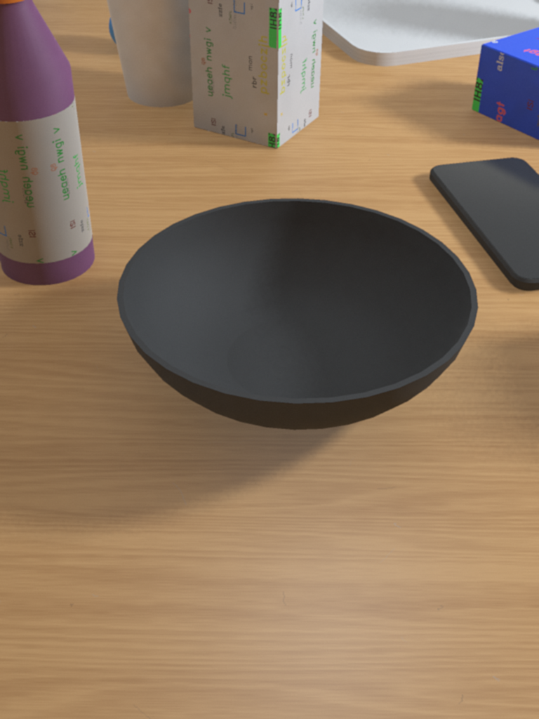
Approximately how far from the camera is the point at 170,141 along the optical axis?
683 millimetres

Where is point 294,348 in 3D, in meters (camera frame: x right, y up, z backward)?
(0.013, 0.006, -0.484)

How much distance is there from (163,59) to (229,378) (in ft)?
1.114

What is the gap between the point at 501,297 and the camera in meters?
0.529

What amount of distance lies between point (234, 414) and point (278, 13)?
1.082ft

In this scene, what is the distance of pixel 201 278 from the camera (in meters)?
0.503

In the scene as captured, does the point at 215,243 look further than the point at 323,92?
No

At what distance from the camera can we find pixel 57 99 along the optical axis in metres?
0.477

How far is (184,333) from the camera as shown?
0.480m

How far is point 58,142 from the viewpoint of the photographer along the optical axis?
0.489m

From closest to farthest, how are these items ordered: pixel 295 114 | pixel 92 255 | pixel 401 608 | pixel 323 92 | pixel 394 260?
pixel 401 608 → pixel 394 260 → pixel 92 255 → pixel 295 114 → pixel 323 92

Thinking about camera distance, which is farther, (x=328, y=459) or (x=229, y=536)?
(x=328, y=459)

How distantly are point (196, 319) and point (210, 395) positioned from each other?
105mm

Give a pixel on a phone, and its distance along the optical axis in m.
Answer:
(497, 211), 0.589 m

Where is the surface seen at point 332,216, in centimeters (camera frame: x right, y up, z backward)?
(3.5, 7.9, -51.4)

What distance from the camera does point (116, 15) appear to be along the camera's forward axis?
690 millimetres

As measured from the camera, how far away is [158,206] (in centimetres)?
60.8

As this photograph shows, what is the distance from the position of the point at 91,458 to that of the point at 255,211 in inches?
6.73
